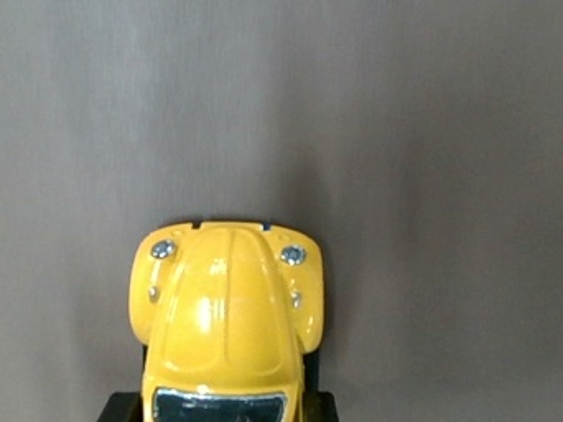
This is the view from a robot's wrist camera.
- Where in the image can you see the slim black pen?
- not visible
- In three-dimensional space, how far apart are the car located at (224, 317) and point (313, 304)? Round it. Write numbers in words.
- two centimetres
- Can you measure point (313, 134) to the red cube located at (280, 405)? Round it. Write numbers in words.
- can't see any red cube
- What's the camera's distance to point (483, 356)? Round it. Write numbers in words.
- seventeen centimetres
